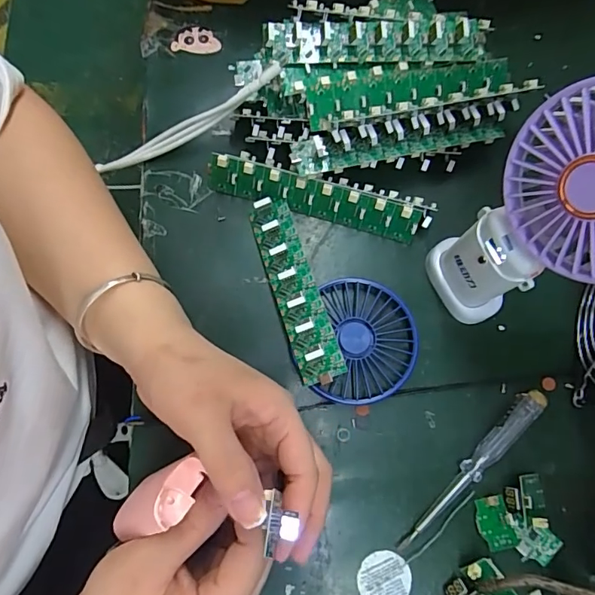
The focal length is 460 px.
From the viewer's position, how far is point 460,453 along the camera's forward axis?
0.313 m

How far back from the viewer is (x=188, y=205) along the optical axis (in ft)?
1.159

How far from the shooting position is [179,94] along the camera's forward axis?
373 mm

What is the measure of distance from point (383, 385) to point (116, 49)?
1240mm

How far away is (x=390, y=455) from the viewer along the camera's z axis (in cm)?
31.4

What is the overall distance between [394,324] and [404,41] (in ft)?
0.665

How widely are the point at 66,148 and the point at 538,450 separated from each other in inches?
15.23

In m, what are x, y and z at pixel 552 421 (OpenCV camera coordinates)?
(0.177, 0.086, 0.322)

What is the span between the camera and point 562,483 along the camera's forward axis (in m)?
0.313

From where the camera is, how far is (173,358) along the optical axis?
255 millimetres

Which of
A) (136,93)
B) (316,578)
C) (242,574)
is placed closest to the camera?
(242,574)

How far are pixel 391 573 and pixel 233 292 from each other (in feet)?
0.697

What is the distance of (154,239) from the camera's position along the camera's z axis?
0.347 metres

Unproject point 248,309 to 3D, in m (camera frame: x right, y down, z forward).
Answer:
(-0.036, 0.008, 0.338)

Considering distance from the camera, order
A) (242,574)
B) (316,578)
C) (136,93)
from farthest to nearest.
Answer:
(136,93)
(316,578)
(242,574)

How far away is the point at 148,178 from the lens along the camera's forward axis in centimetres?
35.7

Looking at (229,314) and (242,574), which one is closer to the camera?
(242,574)

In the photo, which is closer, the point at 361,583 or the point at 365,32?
the point at 361,583

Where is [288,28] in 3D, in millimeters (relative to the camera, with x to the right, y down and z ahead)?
(-6, -191, 329)

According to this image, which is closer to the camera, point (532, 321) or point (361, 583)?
point (361, 583)

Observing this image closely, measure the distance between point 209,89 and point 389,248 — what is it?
192mm

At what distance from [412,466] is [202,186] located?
25.3cm

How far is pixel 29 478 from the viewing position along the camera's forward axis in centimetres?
25.7
